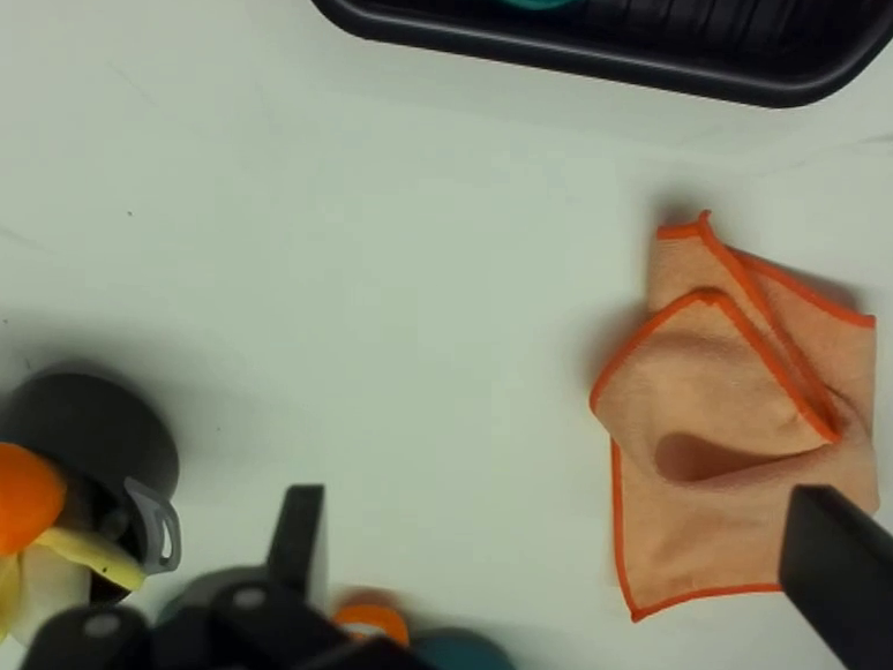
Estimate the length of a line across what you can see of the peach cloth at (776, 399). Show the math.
True span ≈ 14.6 cm
Opposite edges: (606, 426), (872, 385)
Span in pixels = √((872 − 606)² + (426 − 385)²) = 269 px
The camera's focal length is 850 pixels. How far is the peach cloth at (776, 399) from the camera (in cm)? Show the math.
Depth = focal length × true span ÷ span in pixels = 850 × 14.6 ÷ 269 = 46.1 cm
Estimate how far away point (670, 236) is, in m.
0.398
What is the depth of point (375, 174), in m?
0.409
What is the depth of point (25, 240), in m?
0.436
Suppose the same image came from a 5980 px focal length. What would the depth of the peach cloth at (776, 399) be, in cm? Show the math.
Depth = focal length × true span ÷ span in pixels = 5980 × 14.6 ÷ 269 = 324.6 cm
